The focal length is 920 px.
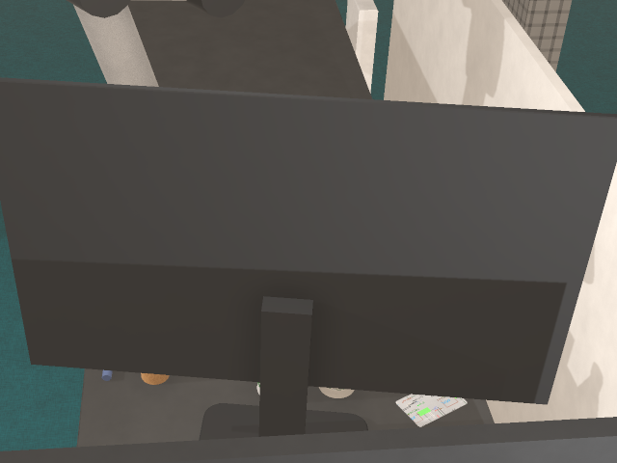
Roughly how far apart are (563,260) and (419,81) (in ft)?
4.671

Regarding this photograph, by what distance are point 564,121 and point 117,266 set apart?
0.488 metres

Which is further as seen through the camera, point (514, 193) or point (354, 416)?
point (354, 416)

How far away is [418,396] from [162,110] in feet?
1.989

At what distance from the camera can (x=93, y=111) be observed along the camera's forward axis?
34.87 inches

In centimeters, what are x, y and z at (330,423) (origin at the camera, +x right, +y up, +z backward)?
(2.9, -25.6, -122.2)

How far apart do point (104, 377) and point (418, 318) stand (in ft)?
1.612

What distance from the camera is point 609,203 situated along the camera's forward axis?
4.283 ft

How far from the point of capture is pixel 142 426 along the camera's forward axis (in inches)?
47.80

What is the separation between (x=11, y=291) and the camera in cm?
283.1

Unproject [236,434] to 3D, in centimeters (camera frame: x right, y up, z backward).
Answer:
(-9.4, -26.6, -119.9)

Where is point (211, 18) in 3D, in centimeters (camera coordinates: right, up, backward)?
(-24.3, 53.4, -229.6)

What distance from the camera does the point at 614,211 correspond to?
1.292 m

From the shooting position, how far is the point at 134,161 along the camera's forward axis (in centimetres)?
91.7

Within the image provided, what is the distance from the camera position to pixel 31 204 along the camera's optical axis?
95.5 centimetres

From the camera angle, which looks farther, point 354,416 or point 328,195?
point 354,416

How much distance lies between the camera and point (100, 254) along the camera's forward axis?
990 millimetres

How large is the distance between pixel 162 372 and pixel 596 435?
1.745 ft

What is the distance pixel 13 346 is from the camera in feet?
8.648

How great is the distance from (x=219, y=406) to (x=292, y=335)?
11.00 inches
